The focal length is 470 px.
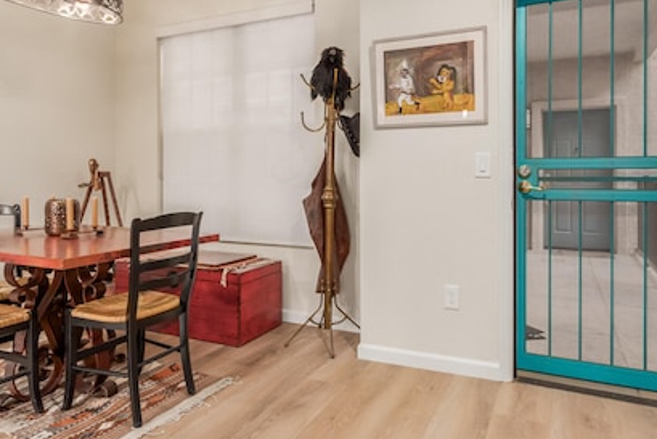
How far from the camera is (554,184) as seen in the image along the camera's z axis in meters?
2.48

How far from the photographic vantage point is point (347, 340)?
128 inches

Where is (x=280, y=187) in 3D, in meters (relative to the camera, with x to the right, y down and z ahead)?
(-0.37, -0.25, 3.59)

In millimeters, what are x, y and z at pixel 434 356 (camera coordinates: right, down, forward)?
(599, 761, 2720)

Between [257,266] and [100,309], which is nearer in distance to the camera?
[100,309]

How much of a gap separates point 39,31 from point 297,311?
2.94 m

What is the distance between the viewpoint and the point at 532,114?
2499 millimetres

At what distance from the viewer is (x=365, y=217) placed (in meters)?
2.88

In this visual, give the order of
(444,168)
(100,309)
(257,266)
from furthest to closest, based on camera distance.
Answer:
(257,266) > (444,168) > (100,309)

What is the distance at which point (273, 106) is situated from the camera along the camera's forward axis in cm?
355

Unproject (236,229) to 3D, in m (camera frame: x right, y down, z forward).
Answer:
(-0.73, 0.07, 3.81)

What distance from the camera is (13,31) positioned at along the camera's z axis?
3.43 m

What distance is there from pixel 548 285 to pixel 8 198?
146 inches

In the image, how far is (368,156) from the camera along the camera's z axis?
284cm

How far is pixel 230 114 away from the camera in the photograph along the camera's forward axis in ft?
12.3

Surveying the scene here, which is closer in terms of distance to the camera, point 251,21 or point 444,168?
point 444,168

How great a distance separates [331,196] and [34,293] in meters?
1.65

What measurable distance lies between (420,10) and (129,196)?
3012 mm

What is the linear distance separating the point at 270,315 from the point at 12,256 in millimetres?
1890

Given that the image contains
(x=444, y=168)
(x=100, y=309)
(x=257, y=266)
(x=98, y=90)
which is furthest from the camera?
(x=98, y=90)

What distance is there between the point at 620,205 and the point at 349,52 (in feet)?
6.35

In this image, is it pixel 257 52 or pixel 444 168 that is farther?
pixel 257 52

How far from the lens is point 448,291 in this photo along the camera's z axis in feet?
8.71
